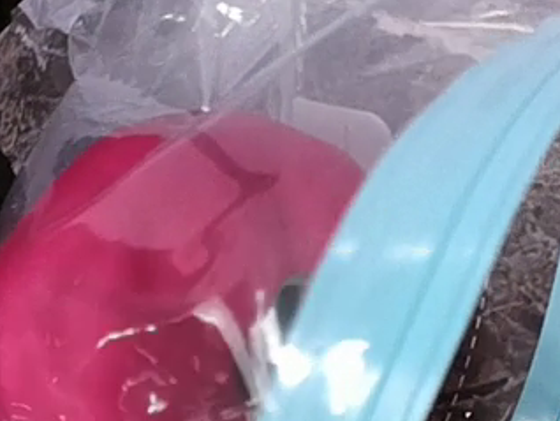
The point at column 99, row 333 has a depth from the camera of 0.077 metres.
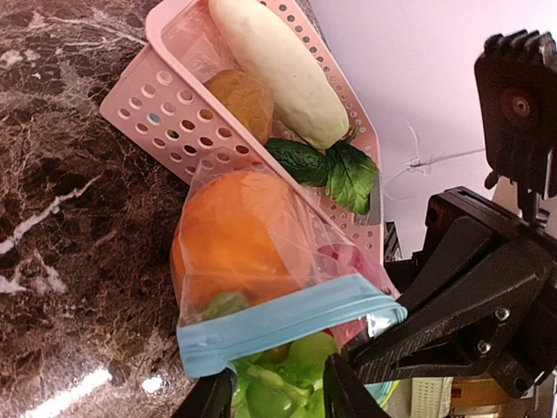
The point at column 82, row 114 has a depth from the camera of 0.155 metres.
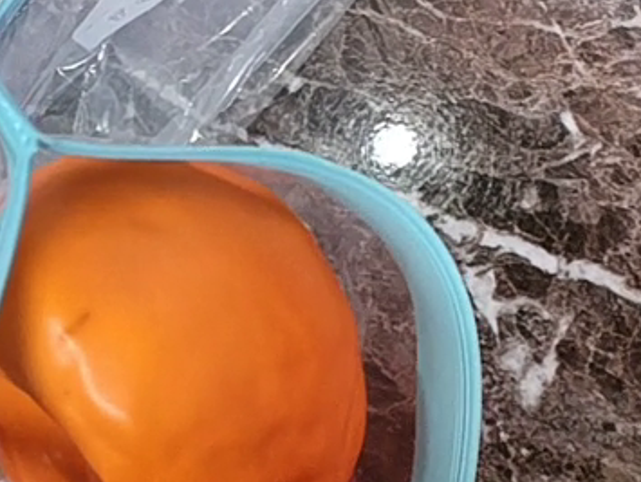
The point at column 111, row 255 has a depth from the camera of 0.075 metres.
